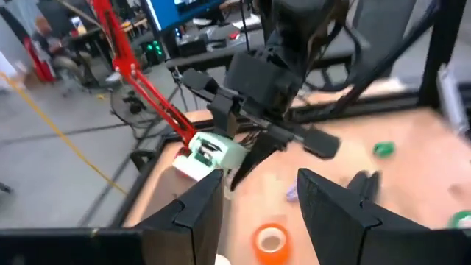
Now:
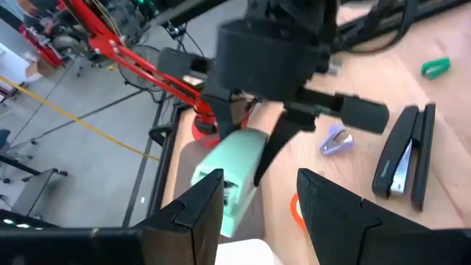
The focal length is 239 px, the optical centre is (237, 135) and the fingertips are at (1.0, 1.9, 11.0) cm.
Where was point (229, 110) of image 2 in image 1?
[226, 122]
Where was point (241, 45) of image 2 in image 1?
[247, 62]
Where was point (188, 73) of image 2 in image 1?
[200, 93]
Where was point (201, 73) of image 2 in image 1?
[210, 93]
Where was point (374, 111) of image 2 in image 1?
[329, 139]
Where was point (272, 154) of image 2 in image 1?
[249, 166]
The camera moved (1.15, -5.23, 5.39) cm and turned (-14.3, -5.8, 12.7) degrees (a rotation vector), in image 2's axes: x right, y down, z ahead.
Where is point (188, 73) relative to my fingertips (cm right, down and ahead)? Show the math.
In image 1: (200, 93)
Lens distortion: small
Without the rotation = (200, 93) rotated by (14.3, 5.8, -12.7) degrees = (207, 36)
Parallax in y = 36 - 73 = -37 px
Pixels from centre = 36 - 135 = -99 px
Depth = (focal length * move down - pixels from centre * move ahead) / parallax = (239 * (-5.23) - (-99) * 5.39) / (-37) = (-1249.97 - (-533.61)) / (-37) = -716.36 / (-37) = 19.4 cm
Right of the camera = (x - centre x) * depth / focal length = (188 - 237) * 19.4 / 239 = -4.0 cm
Down from the camera = (y - centre y) * depth / focal length = (73 - 135) * 19.4 / 239 = -5.0 cm
Offset = (right, down, depth) - fingertips = (-4.0, -5.0, 19.4) - (1.0, 1.9, 11.0) = (-5.0, -6.9, 8.4) cm
Is that point where the fingertips would close? no
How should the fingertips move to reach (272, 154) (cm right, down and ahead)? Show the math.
In image 1: (249, 166)
Lens distortion: small
Without the rotation = (249, 166) rotated by (14.3, 5.8, -12.7) degrees = (273, 100)
Parallax in y = 100 - 154 = -54 px
Pixels from centre = 100 - 135 = -35 px
Depth = (focal length * move down - pixels from centre * move ahead) / parallax = (239 * (-5.23) - (-35) * 5.39) / (-54) = (-1249.97 - (-188.65)) / (-54) = -1061.32 / (-54) = 19.7 cm
Right of the camera = (x - centre x) * depth / focal length = (272 - 237) * 19.7 / 239 = 2.9 cm
Down from the camera = (y - centre y) * depth / focal length = (154 - 135) * 19.7 / 239 = 1.6 cm
Offset = (right, down, depth) - fingertips = (2.9, 1.6, 19.7) - (1.0, 1.9, 11.0) = (1.9, -0.3, 8.7) cm
Is that point where the fingertips would close? no
